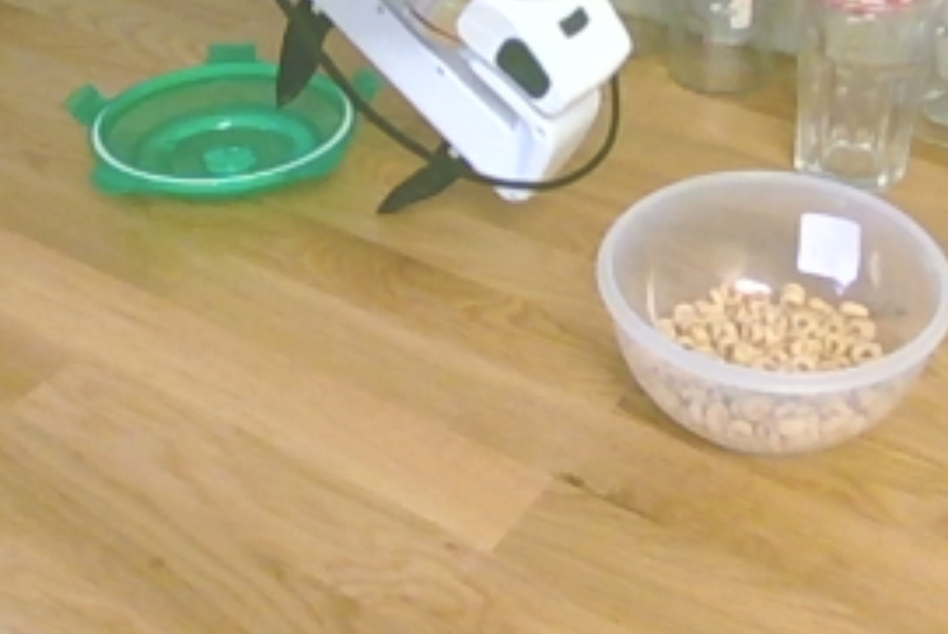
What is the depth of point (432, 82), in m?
0.711
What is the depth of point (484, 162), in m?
0.715
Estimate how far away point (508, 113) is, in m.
0.693
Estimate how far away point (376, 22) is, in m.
0.715
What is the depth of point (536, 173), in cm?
69.2
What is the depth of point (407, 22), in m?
0.704
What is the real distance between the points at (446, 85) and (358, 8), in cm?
6.3
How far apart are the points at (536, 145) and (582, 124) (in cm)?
2.8
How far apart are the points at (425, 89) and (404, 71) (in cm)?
1.5
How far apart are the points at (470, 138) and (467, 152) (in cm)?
1.0
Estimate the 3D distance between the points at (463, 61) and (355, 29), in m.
0.070
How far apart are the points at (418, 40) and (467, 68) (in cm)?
3.1
